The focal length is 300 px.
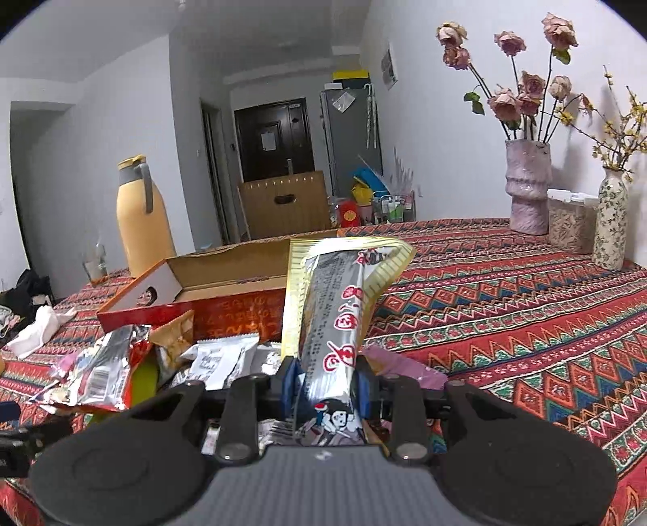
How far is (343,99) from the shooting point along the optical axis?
8.961ft

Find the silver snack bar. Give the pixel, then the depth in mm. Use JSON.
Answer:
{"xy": [336, 316], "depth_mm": 141}

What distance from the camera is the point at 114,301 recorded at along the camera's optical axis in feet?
1.123

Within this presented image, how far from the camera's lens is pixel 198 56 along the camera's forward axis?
271.8cm

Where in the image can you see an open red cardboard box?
(210, 295)

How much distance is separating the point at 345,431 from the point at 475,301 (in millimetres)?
330

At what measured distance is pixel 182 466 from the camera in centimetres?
4.8

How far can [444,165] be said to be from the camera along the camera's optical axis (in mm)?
1452

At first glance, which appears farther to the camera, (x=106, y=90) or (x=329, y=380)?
(x=106, y=90)

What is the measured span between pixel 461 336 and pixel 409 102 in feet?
6.662

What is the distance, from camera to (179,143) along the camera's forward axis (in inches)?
99.59

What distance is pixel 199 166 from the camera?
304.9 cm

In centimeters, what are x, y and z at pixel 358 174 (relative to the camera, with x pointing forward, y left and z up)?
(277.8, -32.3, 115.5)

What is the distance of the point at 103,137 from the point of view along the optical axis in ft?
7.492

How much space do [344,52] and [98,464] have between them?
426.4 centimetres

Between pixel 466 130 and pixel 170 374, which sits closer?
pixel 170 374

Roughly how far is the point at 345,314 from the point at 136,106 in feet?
11.301

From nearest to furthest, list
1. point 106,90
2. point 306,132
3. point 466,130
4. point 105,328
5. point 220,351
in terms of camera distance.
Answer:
point 220,351 < point 105,328 < point 466,130 < point 106,90 < point 306,132

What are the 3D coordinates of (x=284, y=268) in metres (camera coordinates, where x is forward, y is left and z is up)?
(0.534, 0.071, 0.043)

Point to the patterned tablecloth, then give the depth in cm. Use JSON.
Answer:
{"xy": [505, 307], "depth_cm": 34.0}
